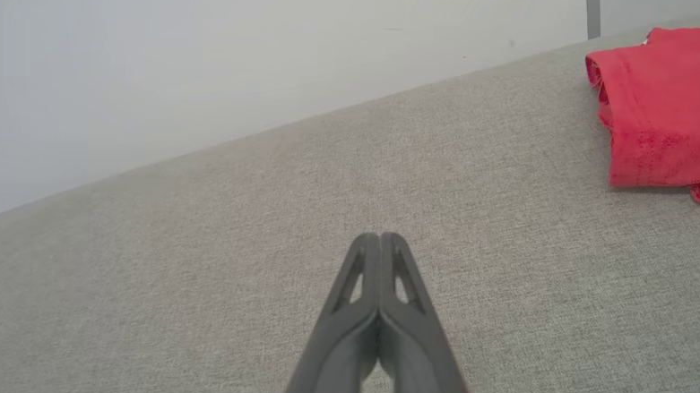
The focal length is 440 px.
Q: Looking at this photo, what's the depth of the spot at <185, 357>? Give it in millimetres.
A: 241 millimetres
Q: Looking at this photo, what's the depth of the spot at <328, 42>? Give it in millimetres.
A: 580 millimetres
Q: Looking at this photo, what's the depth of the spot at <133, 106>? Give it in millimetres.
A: 634 millimetres
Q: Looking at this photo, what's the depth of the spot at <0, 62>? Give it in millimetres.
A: 602 millimetres
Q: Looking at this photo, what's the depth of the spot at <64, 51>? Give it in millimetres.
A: 592 millimetres
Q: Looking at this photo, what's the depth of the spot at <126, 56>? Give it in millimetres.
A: 595 millimetres
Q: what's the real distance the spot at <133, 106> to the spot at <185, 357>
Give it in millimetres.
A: 500 millimetres
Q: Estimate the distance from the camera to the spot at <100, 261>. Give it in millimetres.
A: 342 millimetres
